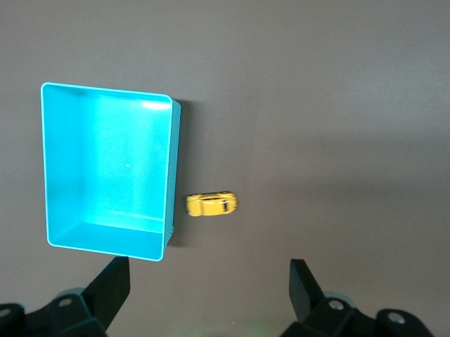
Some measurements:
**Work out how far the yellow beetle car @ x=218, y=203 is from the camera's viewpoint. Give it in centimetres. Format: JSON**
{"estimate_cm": 58.7}

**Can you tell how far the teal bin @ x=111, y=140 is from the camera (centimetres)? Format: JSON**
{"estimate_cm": 59.7}

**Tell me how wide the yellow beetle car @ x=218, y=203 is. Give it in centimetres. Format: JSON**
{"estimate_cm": 4.7}

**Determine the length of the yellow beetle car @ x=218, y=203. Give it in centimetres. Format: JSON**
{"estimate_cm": 10.7}

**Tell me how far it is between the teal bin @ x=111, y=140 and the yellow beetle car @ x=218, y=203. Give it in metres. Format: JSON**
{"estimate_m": 0.273}

